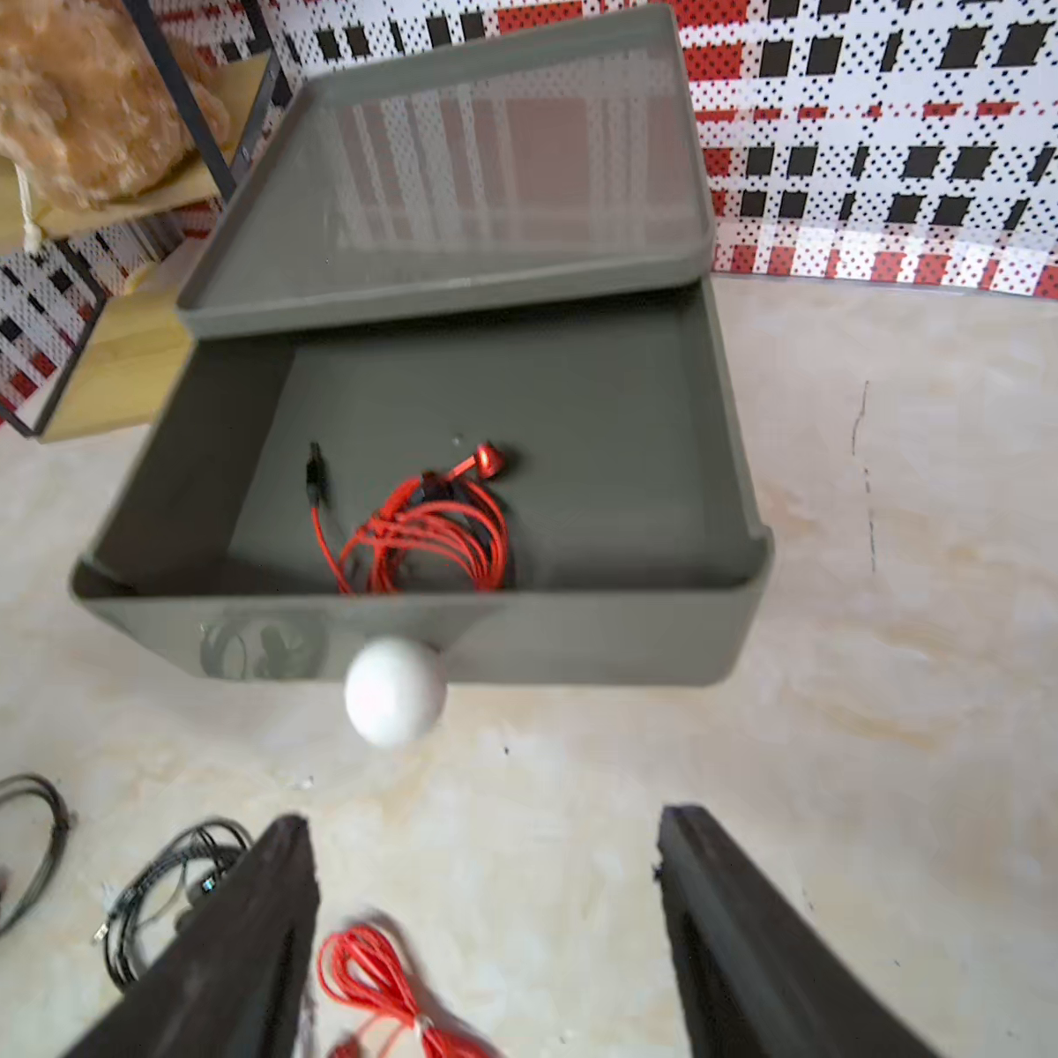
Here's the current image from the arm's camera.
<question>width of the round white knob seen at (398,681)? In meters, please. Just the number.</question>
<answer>0.027</answer>
